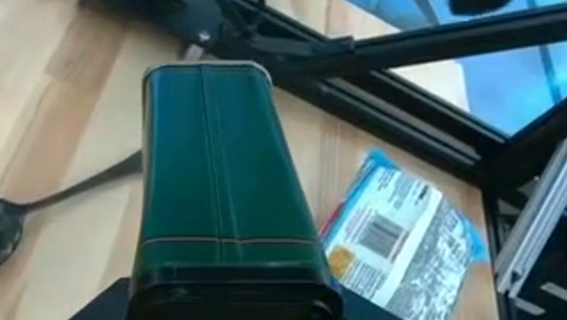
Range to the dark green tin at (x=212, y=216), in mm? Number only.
91

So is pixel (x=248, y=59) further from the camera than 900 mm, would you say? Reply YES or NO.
NO

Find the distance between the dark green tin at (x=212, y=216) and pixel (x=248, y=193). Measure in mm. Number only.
9

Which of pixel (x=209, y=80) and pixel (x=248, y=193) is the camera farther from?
pixel (x=209, y=80)

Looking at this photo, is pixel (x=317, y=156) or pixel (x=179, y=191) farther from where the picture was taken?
pixel (x=317, y=156)

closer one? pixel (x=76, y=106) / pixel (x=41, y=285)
pixel (x=41, y=285)

